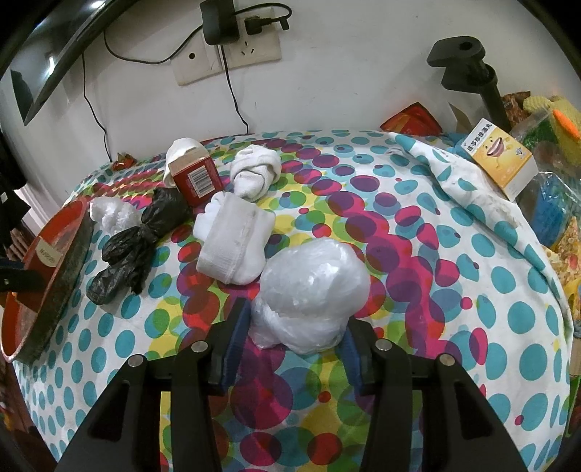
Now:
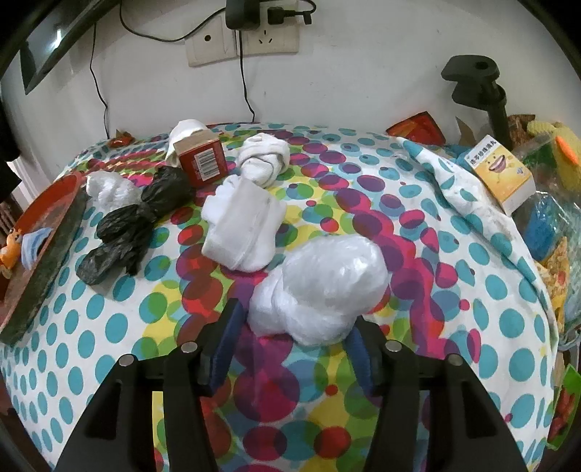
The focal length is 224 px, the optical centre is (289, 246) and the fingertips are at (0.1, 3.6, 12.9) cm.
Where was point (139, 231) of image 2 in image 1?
[142, 251]
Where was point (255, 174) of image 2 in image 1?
[246, 187]
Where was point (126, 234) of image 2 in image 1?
[130, 255]
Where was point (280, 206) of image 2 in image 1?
[268, 217]
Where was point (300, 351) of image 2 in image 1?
[299, 358]
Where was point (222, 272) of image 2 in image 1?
[218, 287]
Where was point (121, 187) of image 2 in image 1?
[123, 211]
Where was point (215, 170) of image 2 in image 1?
[210, 186]
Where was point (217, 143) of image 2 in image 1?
[209, 160]
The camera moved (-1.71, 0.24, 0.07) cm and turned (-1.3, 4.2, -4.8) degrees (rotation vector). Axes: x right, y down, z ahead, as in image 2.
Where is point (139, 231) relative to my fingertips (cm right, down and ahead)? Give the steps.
In image 1: (142, 251)
Lens distortion: too large to triangulate
Depth by eye ≈ 15.5 cm
Right of the camera ≈ -12.4 cm
Down from the camera ≈ -1.2 cm
Offset = (right, down, depth) - fingertips = (-12.4, -1.2, 15.5) - (0.1, 3.6, 12.9) = (-12.5, -4.8, 2.6) cm
Between the fingers? no
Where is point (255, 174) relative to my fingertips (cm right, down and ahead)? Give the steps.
In image 1: (246, 187)
Lens distortion: small
Without the rotation = (246, 187) rotated by (1.3, -4.2, 4.8) degrees = (234, 176)
Disparity in x = 234 - 255 = -21 px
Pixels from centre = 234 - 289 = -55 px
Depth = (focal length * move right - pixels from centre * move ahead) / disparity = (224 * (-1.71) - (-55) * 0.07) / (-21) = (-383.04 - (-3.85)) / (-21) = -379.19 / (-21) = 18.1 cm
Right of the camera ≈ -2.9 cm
Down from the camera ≈ -6.0 cm
Offset = (right, down, depth) - fingertips = (-2.9, -6.0, 18.1) - (0.1, 3.6, 12.9) = (-3.0, -9.6, 5.2) cm
Between the fingers? no
